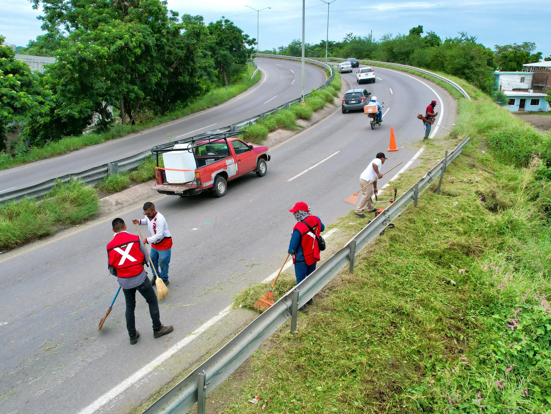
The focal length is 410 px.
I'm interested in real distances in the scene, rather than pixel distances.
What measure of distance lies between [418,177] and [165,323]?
8.85m

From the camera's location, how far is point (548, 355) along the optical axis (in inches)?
201

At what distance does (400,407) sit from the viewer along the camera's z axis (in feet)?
14.2

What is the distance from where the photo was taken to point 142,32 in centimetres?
2256

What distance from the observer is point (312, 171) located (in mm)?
14333

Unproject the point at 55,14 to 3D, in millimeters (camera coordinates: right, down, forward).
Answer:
(-17230, -15074, 31539)

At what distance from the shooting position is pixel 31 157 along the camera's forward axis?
19196 millimetres

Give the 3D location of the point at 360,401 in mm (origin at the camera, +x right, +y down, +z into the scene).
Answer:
(899, 2057, 4359)

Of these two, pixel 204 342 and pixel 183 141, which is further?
pixel 183 141

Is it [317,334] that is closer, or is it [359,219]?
[317,334]

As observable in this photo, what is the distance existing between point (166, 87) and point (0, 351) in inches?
980

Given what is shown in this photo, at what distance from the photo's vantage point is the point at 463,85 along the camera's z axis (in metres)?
30.9

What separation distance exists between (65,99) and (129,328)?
774 inches

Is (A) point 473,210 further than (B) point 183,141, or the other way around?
(B) point 183,141

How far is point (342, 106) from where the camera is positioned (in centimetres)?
2549

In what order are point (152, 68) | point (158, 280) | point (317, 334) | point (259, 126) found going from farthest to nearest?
point (152, 68) → point (259, 126) → point (158, 280) → point (317, 334)

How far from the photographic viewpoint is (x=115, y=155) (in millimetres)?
18977

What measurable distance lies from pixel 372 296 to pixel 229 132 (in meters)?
8.50

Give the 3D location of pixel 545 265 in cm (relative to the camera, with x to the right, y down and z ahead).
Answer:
(512, 111, 792)

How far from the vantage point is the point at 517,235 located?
29.6 feet

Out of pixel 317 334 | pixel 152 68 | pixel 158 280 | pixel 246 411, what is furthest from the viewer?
pixel 152 68

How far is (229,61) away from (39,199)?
35.5 meters

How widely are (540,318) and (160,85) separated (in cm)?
2584
